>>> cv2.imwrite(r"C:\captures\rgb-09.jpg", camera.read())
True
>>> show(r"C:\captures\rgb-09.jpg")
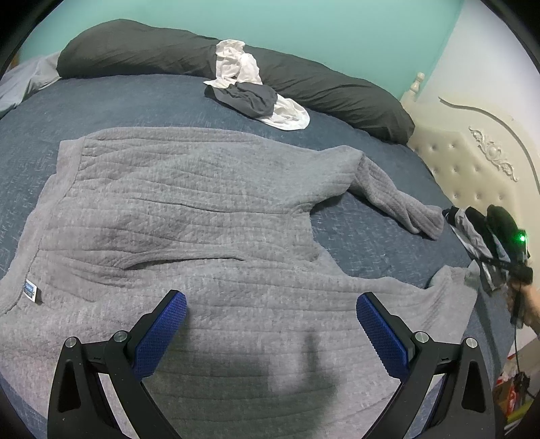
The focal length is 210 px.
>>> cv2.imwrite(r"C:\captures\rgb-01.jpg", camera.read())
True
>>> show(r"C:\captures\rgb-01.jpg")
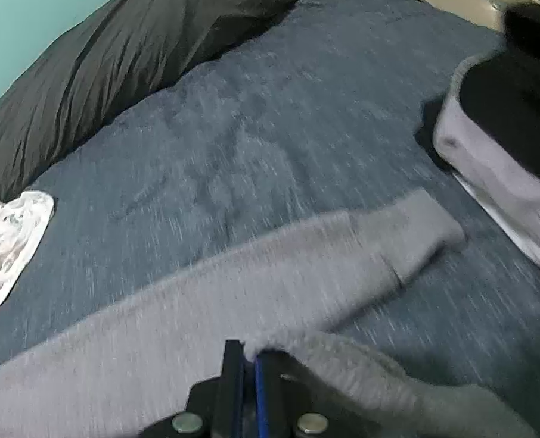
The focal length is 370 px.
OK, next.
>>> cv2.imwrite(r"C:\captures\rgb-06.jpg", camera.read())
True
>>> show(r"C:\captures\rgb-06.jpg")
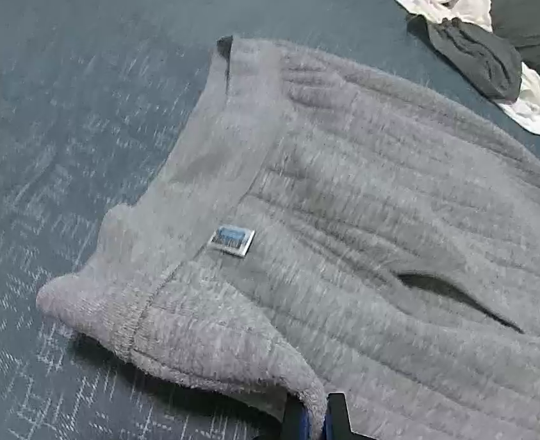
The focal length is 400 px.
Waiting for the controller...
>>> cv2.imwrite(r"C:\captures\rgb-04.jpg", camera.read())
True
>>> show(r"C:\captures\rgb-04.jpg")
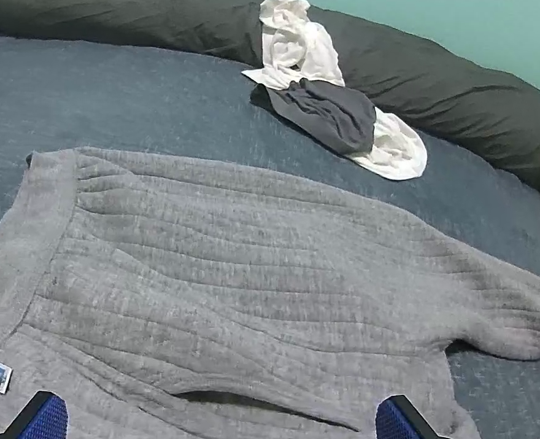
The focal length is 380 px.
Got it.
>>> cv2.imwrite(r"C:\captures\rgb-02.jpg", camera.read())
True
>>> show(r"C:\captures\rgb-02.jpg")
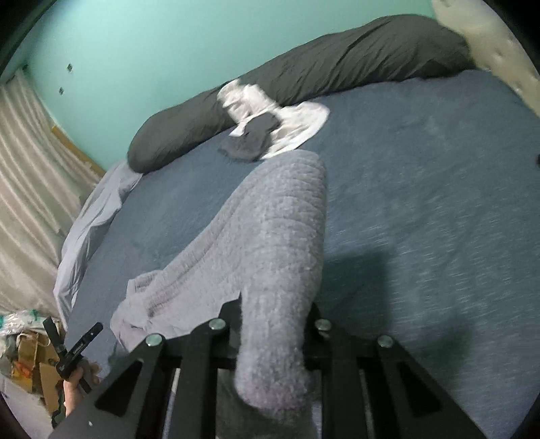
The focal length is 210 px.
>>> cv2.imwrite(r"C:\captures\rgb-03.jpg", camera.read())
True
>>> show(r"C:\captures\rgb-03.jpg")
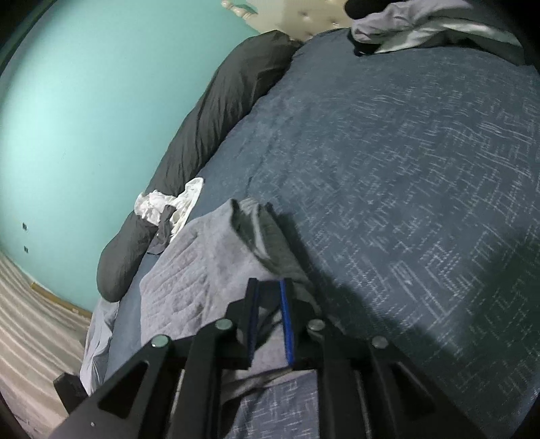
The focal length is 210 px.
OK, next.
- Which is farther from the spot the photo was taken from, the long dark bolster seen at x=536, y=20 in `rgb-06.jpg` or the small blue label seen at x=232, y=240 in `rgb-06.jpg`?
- The long dark bolster.
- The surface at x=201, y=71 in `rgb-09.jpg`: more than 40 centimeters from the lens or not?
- Yes.
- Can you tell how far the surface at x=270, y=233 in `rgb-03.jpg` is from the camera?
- 19.2 centimeters.
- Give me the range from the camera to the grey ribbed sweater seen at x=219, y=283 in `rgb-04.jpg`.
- 24.2 centimeters.
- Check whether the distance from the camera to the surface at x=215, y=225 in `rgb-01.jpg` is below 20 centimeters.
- No.
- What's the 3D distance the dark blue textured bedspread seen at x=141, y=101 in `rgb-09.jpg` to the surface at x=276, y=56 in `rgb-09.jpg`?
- 63.2 centimeters.
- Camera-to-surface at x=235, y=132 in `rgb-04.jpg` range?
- 48.3 centimeters.
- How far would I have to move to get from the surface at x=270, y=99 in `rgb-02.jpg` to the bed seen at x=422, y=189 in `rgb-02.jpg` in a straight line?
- 62.4 centimeters.
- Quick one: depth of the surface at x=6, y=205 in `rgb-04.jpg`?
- 25.3 centimeters.
